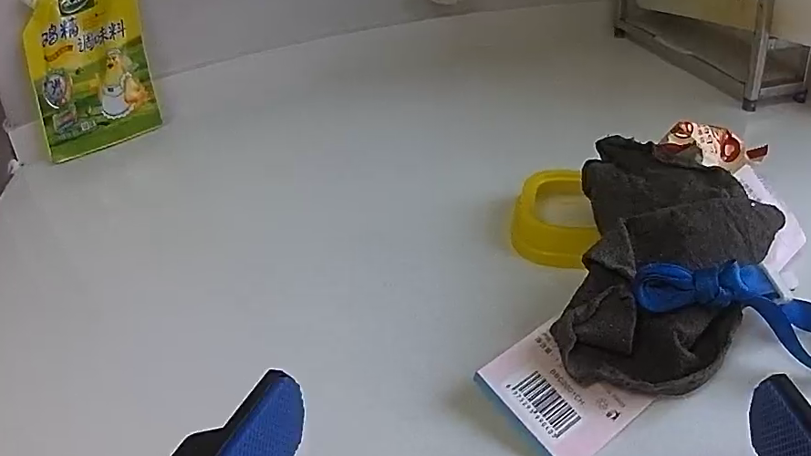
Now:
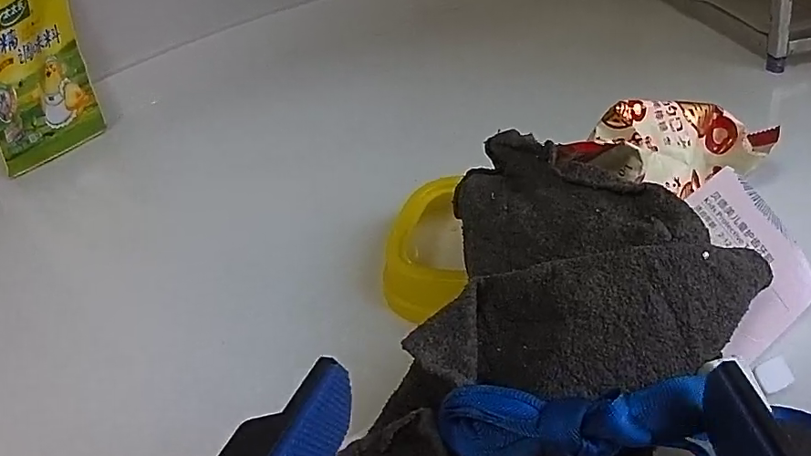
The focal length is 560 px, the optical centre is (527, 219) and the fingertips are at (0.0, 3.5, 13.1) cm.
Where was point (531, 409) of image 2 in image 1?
[686, 274]
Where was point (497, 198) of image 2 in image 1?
[619, 175]
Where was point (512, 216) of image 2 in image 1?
[633, 185]
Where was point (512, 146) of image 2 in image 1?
[619, 145]
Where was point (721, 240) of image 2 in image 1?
[755, 200]
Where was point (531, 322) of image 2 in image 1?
[663, 239]
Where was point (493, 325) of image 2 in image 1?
[639, 243]
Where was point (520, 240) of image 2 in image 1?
[642, 198]
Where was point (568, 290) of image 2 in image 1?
[683, 221]
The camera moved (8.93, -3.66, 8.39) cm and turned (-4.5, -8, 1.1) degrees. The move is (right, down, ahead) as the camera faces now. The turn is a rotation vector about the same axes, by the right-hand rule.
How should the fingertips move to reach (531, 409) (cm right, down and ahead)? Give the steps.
In image 1: (686, 274)
Lens distortion: small
With the camera's turn undone = (686, 274) rotated by (4.5, 8, -1.1) degrees = (774, 227)
Disparity in x = 774 - 531 = 243 px
Pixels from centre = 774 - 527 = 247 px
Depth = (focal length * move right - pixels from centre * move ahead) / disparity = (560 * 8.93 - 247 * 8.39) / 243 = (5000.8 - 2072.33) / 243 = 2928.47 / 243 = 12.1 cm
Right of the camera ~ 0.1 cm
Down from the camera ~ 4.3 cm
From the fingertips = (right, down, depth) - fingertips = (0.1, 4.3, 12.1) - (0.0, 3.5, 13.1) = (0.1, 0.8, -1.0) cm
Between the fingers? yes
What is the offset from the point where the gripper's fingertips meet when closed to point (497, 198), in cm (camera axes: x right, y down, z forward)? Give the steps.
In image 1: (619, 175)
Lens distortion: small
With the camera's turn undone = (619, 175) rotated by (4.5, 8, -1.1) degrees = (702, 125)
Disparity in x = 702 - 497 = 205 px
Pixels from centre = 702 - 527 = 175 px
Depth = (focal length * move right - pixels from centre * move ahead) / disparity = (560 * 8.93 - 175 * 8.39) / 205 = (5000.8 - 1468.25) / 205 = 3532.55 / 205 = 17.2 cm
Right of the camera = (x - centre x) * depth / focal length = (497 - 527) * 17.2 / 560 = -0.9 cm
Down from the camera = (y - centre y) * depth / focal length = (198 - 219) * 17.2 / 560 = -0.6 cm
From the fingertips = (right, down, depth) - fingertips = (-0.9, -0.6, 17.2) - (0.0, 3.5, 13.1) = (-0.9, -4.1, 4.1) cm
Between the fingers? no
